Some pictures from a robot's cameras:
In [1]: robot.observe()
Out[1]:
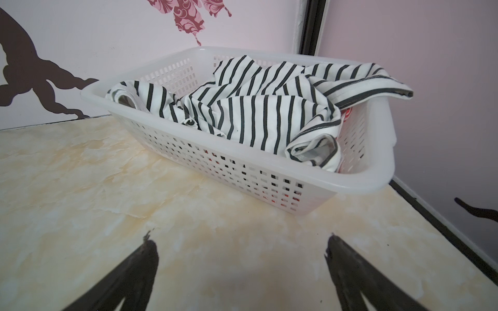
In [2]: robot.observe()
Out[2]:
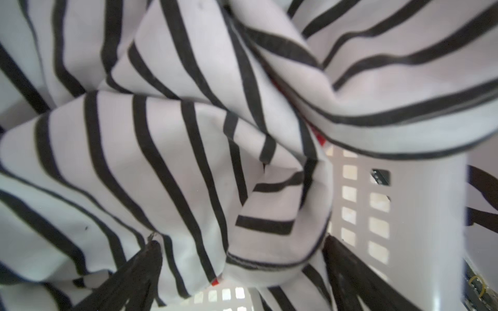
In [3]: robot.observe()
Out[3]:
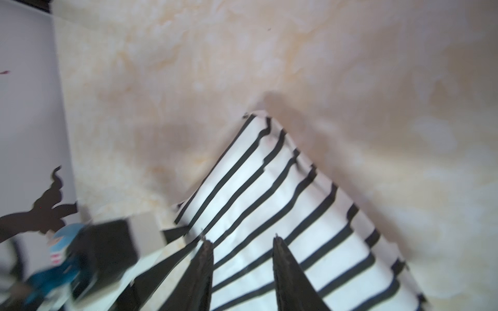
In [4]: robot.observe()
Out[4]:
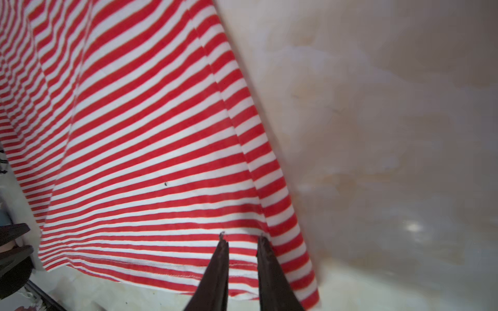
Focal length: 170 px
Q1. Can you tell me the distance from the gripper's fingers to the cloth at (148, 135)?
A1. around 8.8 cm

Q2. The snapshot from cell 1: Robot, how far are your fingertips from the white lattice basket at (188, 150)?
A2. around 13.0 cm

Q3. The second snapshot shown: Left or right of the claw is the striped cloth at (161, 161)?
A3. left

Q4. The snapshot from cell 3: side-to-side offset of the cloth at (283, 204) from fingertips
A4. right 3.7 cm

